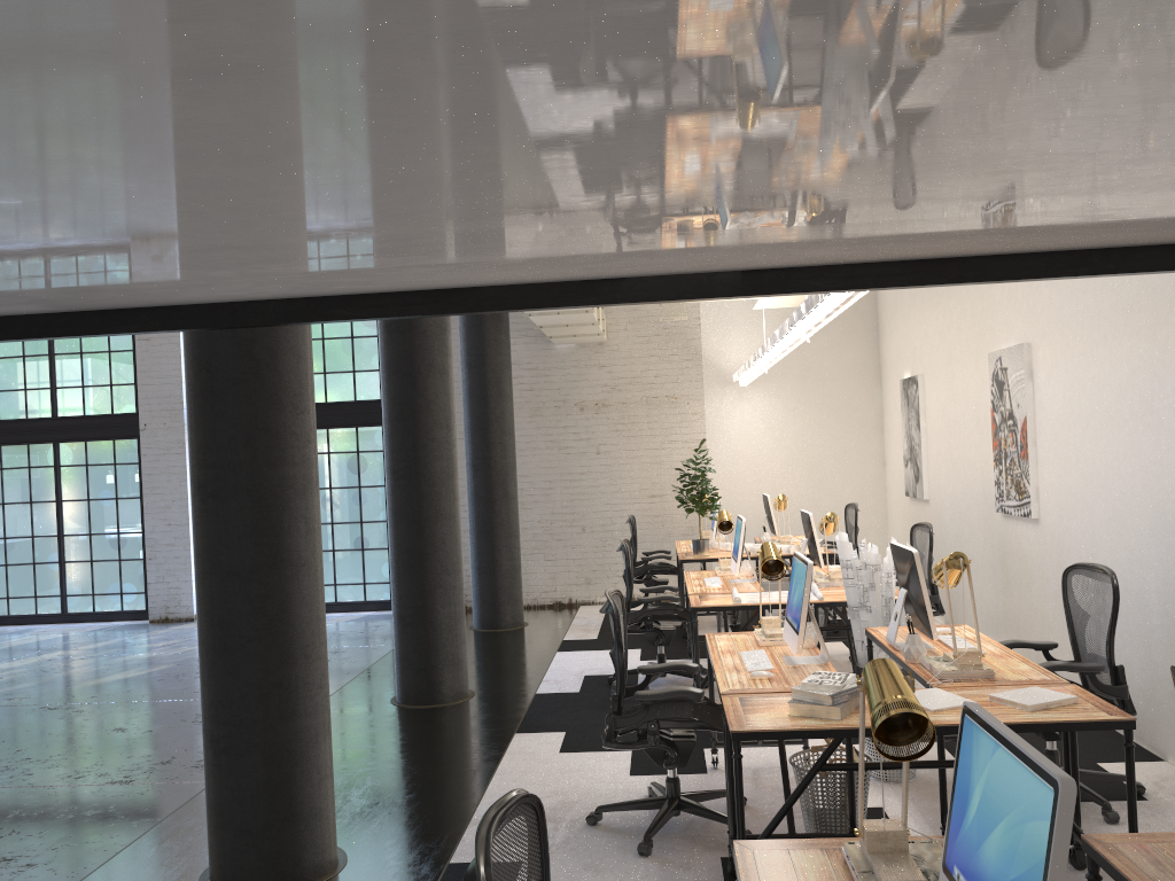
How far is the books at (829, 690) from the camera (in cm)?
379.3
